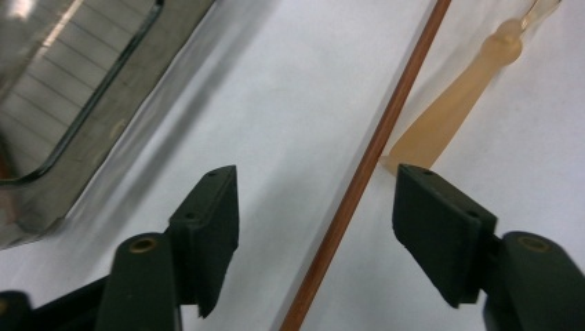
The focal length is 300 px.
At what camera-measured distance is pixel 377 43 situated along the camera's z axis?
0.14 metres

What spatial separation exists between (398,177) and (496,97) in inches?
3.45

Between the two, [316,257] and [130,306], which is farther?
[316,257]

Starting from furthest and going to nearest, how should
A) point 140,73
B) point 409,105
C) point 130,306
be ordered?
point 409,105 → point 140,73 → point 130,306

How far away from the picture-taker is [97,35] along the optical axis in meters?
0.14

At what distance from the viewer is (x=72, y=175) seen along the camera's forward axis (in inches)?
4.71

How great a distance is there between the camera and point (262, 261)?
136 millimetres

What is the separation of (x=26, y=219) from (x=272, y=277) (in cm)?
9.8

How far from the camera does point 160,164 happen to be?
0.14 meters

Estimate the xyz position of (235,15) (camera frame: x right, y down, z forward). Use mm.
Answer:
(-27, -72, 142)

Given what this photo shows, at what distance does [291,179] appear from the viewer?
138mm

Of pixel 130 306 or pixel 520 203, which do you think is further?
pixel 520 203

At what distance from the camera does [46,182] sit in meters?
0.11

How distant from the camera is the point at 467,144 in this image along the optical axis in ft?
0.46

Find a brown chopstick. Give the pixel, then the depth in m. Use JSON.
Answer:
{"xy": [366, 173], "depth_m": 0.139}

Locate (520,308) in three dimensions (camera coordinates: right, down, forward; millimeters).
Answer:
(39, 24, 51)

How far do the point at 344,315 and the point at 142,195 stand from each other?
107 mm
